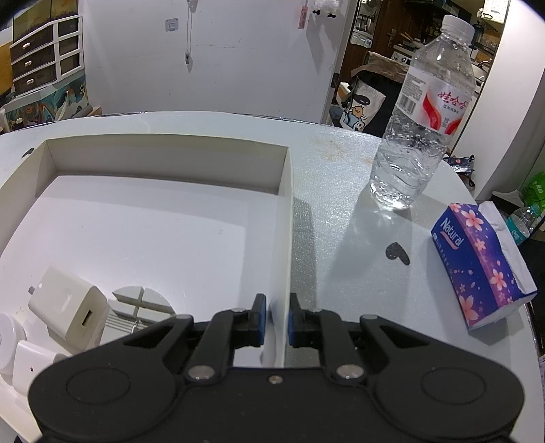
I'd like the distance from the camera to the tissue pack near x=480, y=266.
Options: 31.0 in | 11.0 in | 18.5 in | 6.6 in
6.6 in

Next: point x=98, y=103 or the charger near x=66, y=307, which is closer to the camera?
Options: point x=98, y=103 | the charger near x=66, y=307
the charger near x=66, y=307

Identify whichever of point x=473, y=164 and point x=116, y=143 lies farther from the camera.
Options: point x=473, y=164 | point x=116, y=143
point x=473, y=164

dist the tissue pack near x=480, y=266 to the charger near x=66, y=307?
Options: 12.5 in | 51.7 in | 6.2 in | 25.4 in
12.5 in

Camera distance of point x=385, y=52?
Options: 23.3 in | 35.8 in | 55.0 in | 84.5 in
84.5 in

